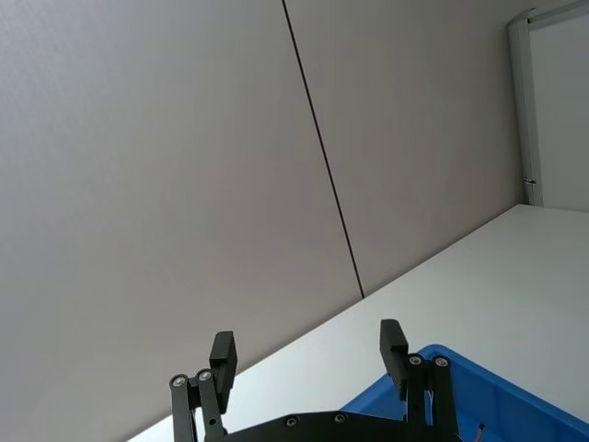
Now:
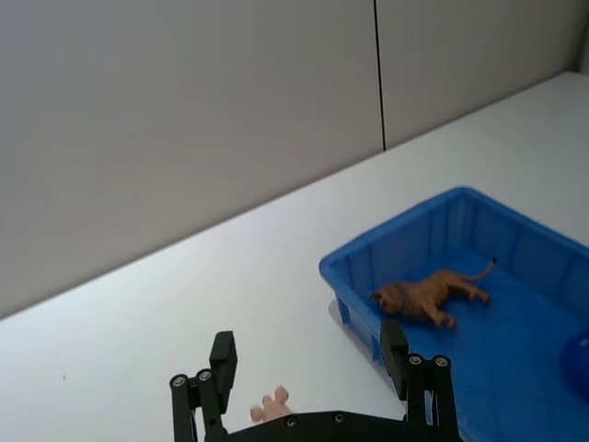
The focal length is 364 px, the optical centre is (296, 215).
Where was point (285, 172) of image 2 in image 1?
[267, 333]
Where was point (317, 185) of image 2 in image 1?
[300, 343]
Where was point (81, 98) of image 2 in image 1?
[63, 290]
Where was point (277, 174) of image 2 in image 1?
[258, 336]
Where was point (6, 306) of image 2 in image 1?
out of view
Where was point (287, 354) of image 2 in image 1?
out of view
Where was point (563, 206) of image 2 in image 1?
[544, 347]
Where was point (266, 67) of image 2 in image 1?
[238, 240]
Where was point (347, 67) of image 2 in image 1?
[314, 229]
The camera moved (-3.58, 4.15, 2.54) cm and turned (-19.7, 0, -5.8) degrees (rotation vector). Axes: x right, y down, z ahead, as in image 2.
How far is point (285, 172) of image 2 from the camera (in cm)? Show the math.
Same point in image 1: (267, 333)
Lens distortion: small
Corrected for the turn = (267, 333) rotated by (19.7, 0, 5.8) degrees = (263, 201)
Parallax in y = 201 - 172 = 29 px
Pixels from centre = 201 - 215 = -14 px
Depth = (focal length * move down - pixels from centre * move ahead) / parallax = (364 * 4.15 - (-14) * 2.54) / 29 = (1510.6 - (-35.56)) / 29 = 1546.16 / 29 = 53.3 cm
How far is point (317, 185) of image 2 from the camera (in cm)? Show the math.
Same point in image 1: (300, 343)
Lens distortion: small
Corrected for the turn = (300, 343) rotated by (19.7, 0, 5.8) degrees = (294, 213)
Parallax in y = 213 - 185 = 28 px
Pixels from centre = 213 - 215 = -2 px
Depth = (focal length * move down - pixels from centre * move ahead) / parallax = (364 * 4.15 - (-2) * 2.54) / 28 = (1510.6 - (-5.08)) / 28 = 1515.68 / 28 = 54.1 cm
